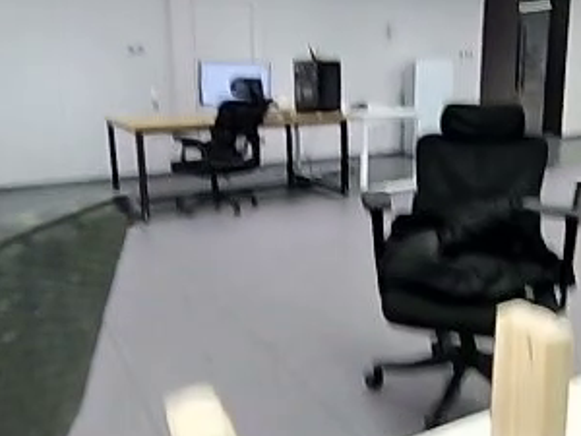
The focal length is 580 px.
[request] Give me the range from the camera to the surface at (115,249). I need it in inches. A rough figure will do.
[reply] Approximately 4 in.
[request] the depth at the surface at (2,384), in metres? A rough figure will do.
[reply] Approximately 0.07 m.
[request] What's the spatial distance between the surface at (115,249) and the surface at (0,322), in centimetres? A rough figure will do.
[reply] Approximately 3 cm.
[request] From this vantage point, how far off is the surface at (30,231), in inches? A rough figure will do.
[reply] Approximately 3 in.
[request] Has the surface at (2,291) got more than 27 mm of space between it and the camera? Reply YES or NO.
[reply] YES.
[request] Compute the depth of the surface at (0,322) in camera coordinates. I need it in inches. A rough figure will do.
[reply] Approximately 3 in.
